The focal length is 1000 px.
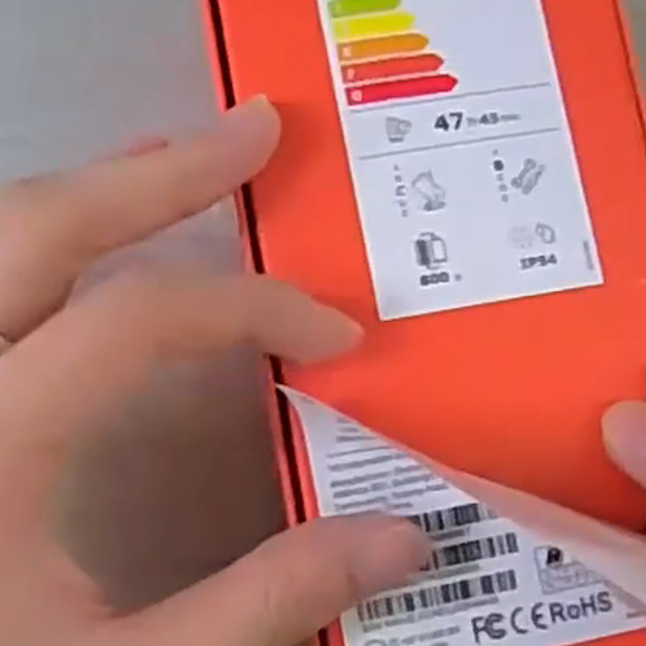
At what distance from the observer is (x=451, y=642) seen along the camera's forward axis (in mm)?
195

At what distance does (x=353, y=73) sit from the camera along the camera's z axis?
0.214m

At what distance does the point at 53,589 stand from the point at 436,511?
0.075 m

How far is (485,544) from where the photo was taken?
198 mm

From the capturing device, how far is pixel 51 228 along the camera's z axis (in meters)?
0.184

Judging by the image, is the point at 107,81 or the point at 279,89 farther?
the point at 107,81

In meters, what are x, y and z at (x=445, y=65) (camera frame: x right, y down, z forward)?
(0.026, -0.055, 0.216)

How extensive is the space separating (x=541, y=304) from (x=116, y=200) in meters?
0.089

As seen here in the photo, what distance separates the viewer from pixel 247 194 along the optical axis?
0.686 feet

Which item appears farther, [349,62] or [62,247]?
[349,62]

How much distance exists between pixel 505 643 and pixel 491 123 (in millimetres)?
108

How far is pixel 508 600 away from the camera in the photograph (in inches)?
7.73

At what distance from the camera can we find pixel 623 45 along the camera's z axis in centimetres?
22.1

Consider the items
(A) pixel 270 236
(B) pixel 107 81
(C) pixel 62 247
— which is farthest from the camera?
(B) pixel 107 81

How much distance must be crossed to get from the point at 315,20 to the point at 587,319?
0.086 meters

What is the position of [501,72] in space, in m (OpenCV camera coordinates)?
(0.038, -0.054, 0.216)

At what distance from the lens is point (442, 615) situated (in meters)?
0.195

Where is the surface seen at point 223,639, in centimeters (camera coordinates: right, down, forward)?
(-1.7, 5.5, 17.2)

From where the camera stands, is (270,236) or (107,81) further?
(107,81)

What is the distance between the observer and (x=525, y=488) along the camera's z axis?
20.0 centimetres

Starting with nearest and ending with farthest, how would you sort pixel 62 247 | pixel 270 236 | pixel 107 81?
pixel 62 247, pixel 270 236, pixel 107 81

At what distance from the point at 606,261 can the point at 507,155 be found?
31 millimetres

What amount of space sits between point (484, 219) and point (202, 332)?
2.67 inches
